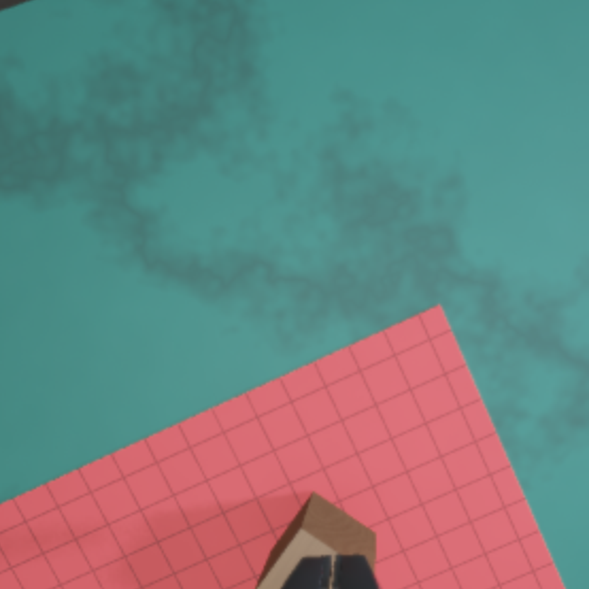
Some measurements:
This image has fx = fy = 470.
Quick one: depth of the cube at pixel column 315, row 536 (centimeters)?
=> I'd say 14.8 cm.
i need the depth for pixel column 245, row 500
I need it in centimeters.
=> Roughly 18.3 cm.
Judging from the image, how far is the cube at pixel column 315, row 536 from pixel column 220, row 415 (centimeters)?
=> roughly 6.0 cm
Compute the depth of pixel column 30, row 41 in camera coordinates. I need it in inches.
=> About 7.9 in.
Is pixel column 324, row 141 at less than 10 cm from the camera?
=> Nope
